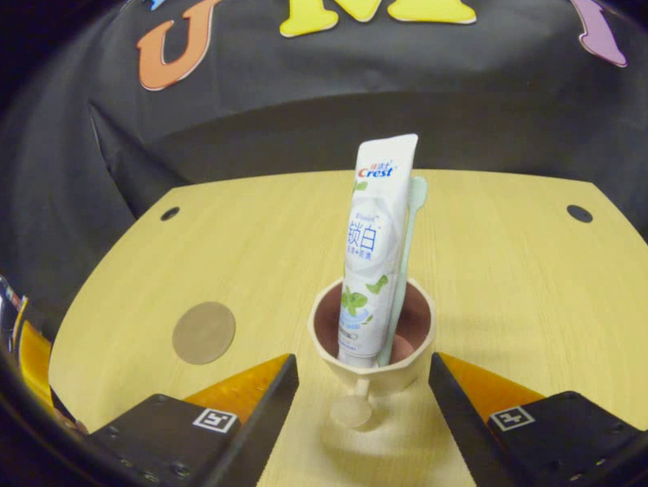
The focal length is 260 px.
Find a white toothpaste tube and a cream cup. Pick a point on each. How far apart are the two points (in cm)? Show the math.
White toothpaste tube: pixel (371, 257), depth: about 11.9 cm
Cream cup: pixel (393, 377), depth: about 13.0 cm
Gap in the image plane: about 7.9 cm
Depth gap = 13.0 - 11.9 = 1.1 cm
Total distance = sqrt(gap in the image plane^2 + depth gap^2) = sqrt(7.9^2 + 1.1^2) = 8.0 cm
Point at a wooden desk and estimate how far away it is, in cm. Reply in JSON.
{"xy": [504, 273], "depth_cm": 26.1}
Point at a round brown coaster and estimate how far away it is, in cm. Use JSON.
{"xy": [203, 332], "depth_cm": 23.8}
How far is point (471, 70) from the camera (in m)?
0.293
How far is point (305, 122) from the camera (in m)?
0.419
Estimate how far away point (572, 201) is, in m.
0.347
